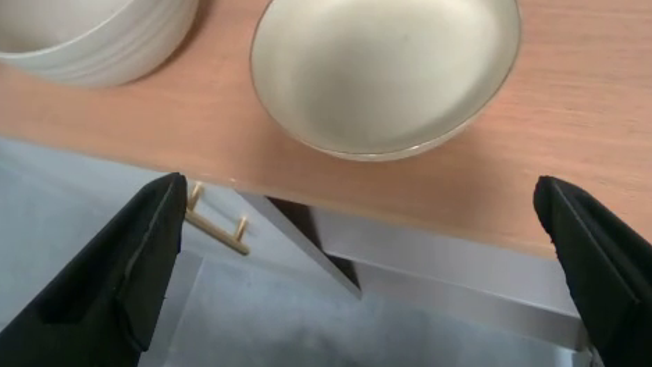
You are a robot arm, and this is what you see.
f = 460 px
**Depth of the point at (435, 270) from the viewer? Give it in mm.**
It's 583 mm away.

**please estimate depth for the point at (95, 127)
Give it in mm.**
That's 330 mm.

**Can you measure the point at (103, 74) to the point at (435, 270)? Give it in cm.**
~44.6 cm

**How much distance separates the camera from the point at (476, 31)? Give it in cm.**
The point at (476, 31) sits about 26.9 cm away.

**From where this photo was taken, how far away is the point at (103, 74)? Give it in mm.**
287 mm or so.

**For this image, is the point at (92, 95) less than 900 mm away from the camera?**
yes

